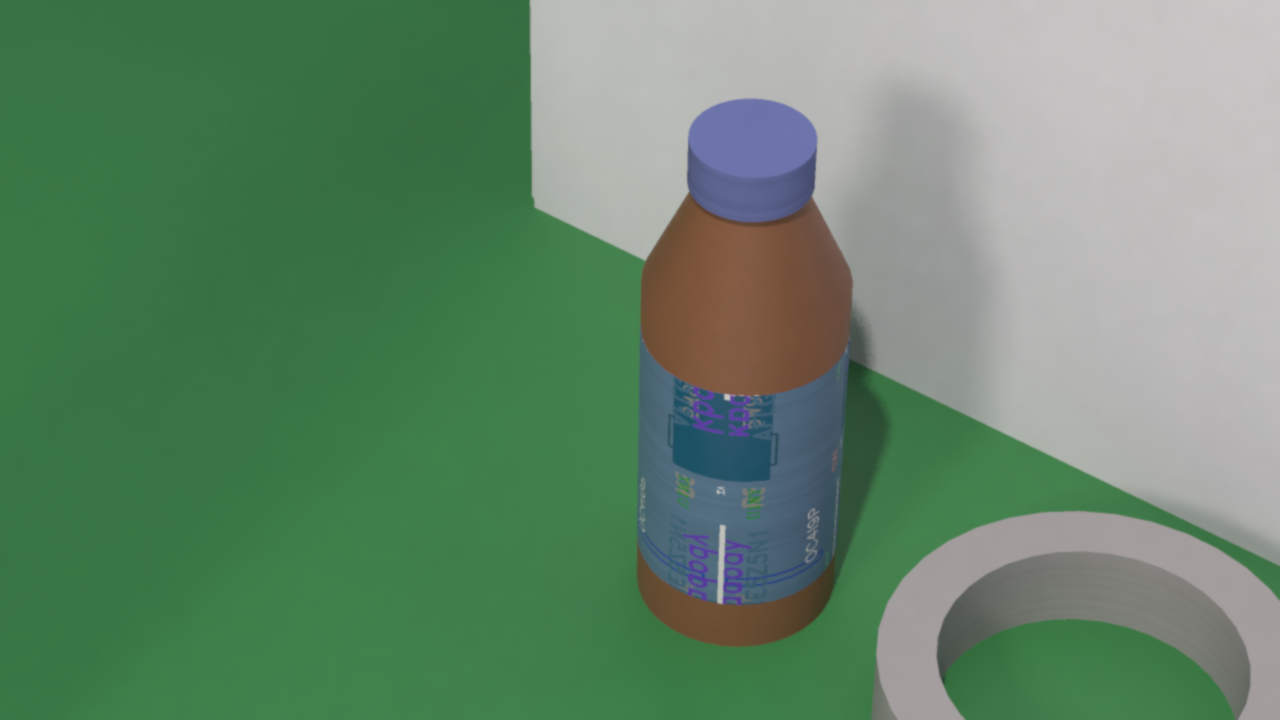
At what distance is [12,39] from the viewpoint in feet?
3.634

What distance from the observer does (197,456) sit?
38.13 inches

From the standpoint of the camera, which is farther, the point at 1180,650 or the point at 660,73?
the point at 660,73

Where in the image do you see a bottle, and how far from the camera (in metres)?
[742,386], 0.860 metres

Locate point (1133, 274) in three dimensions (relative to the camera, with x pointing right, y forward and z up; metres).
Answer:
(0.124, 0.918, 0.022)

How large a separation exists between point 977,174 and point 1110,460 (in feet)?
0.286

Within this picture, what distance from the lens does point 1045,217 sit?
0.926 m

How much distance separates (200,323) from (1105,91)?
0.270 meters

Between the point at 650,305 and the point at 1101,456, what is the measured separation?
0.520 feet

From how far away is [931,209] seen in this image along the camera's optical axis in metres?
0.950

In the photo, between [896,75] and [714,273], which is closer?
[714,273]

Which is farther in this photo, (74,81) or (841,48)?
(74,81)

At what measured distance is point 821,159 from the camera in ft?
3.166

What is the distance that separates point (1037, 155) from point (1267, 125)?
71mm

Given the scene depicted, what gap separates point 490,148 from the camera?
1070mm

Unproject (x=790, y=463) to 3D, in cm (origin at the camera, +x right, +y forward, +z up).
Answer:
(3.6, 88.0, -2.5)

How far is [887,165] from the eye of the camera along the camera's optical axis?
951mm

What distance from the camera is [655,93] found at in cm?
99.1
